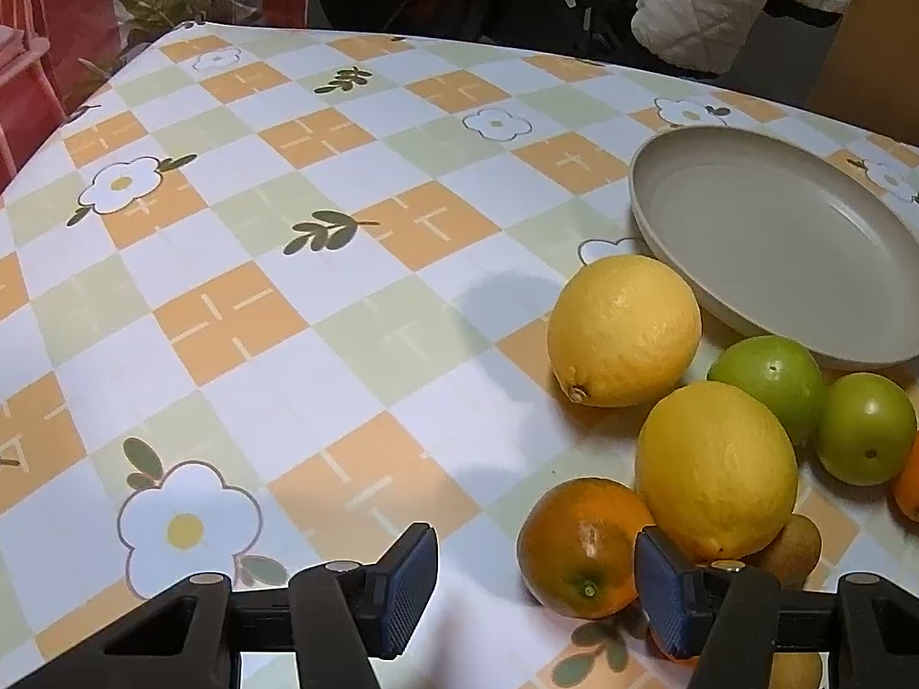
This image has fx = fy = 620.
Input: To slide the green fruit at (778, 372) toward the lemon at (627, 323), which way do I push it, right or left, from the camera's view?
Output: Left.
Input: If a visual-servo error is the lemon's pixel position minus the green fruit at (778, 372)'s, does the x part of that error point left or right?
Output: Left.
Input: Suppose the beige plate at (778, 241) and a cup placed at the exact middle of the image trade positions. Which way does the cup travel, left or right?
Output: Right.
